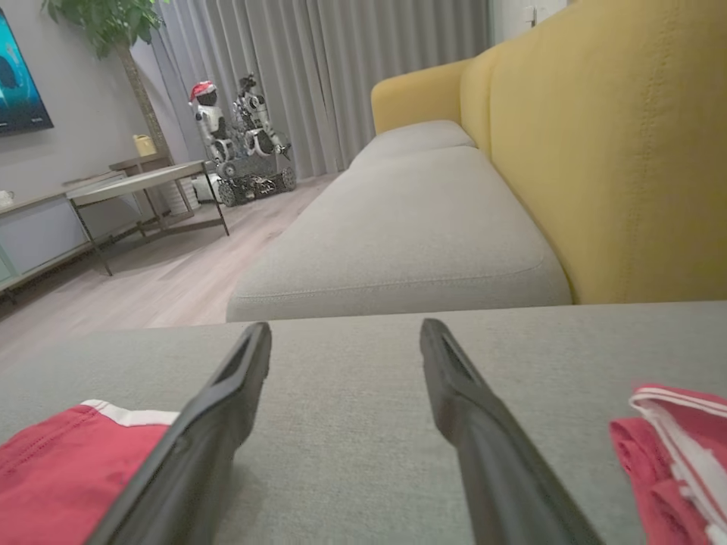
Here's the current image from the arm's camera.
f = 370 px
3D distance between the spot at pixel (314, 159) and the spot at pixel (382, 443) (inches): 148.7
camera range to the spot at pixel (469, 438) (inches): 2.9
the spot at pixel (382, 443) range from camera (inches): 9.3
the spot at pixel (417, 246) vs the spot at pixel (194, 384) closest: spot at pixel (194, 384)
depth of the spot at pixel (314, 159) (inches): 148.5
